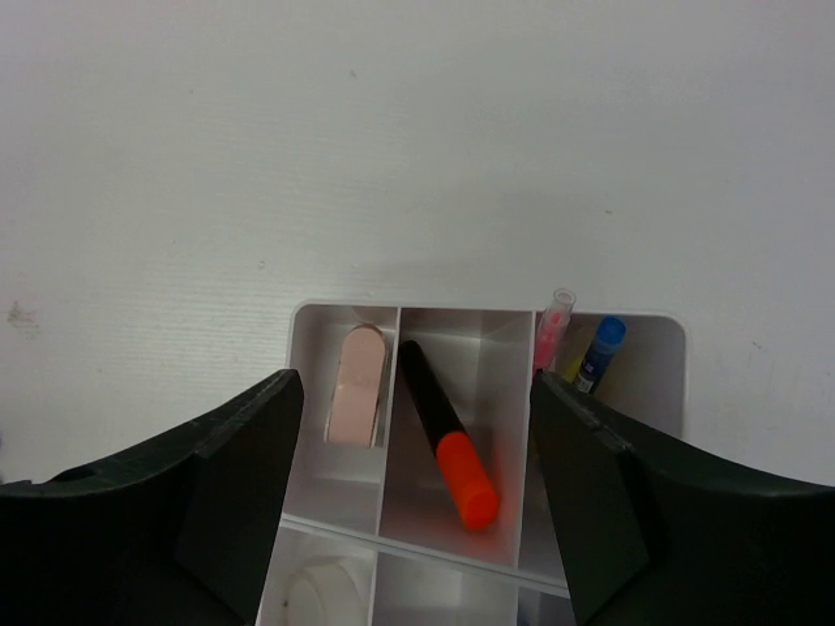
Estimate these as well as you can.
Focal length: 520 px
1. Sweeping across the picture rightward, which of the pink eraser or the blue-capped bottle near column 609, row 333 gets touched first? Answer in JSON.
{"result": "the pink eraser"}
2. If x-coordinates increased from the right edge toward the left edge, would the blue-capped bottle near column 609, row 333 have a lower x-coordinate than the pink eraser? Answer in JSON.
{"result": "yes"}
